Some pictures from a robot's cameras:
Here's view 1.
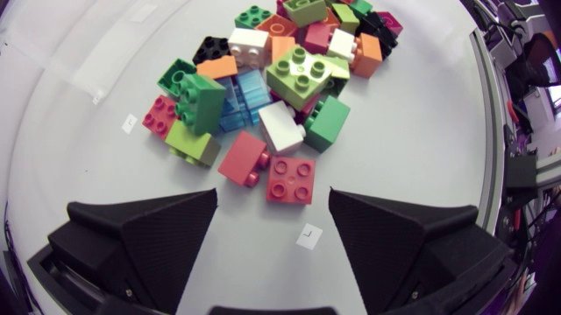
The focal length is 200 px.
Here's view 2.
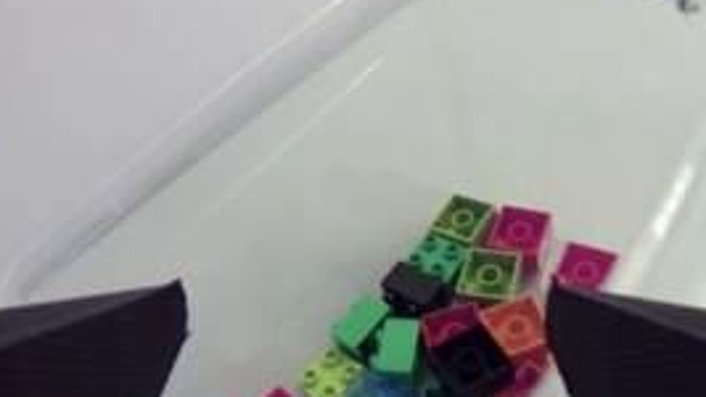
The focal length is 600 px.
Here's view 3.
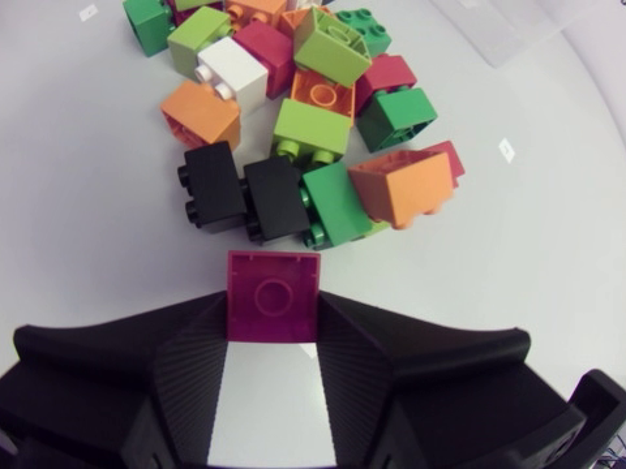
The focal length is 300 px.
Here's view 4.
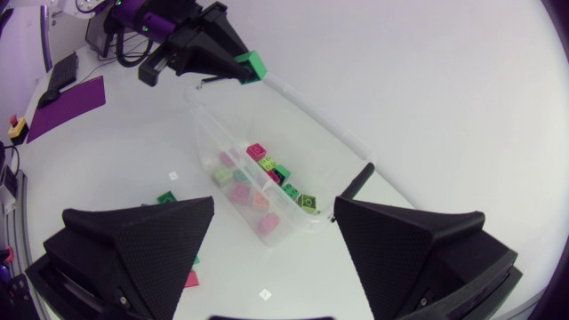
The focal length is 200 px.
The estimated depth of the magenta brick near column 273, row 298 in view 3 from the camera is 0.10 m.
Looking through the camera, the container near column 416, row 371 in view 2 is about 0.30 m away.
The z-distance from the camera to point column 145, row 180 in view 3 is 0.13 m.
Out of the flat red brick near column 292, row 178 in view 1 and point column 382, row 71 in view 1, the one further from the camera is point column 382, row 71 in view 1.
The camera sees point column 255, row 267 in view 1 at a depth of 0.13 m.
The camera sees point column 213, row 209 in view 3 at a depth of 0.11 m.
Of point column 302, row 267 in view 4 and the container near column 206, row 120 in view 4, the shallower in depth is the container near column 206, row 120 in view 4.
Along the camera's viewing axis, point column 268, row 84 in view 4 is 0.40 m out.
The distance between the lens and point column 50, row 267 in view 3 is 0.11 m.
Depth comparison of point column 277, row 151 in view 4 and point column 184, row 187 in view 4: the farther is point column 277, row 151 in view 4.
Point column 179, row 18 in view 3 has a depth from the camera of 0.13 m.
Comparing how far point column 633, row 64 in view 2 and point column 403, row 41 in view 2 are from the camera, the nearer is point column 633, row 64 in view 2.
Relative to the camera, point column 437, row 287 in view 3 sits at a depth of 0.16 m.
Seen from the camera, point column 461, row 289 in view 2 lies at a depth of 0.33 m.
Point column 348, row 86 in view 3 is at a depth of 0.14 m.
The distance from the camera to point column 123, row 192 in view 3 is 0.13 m.
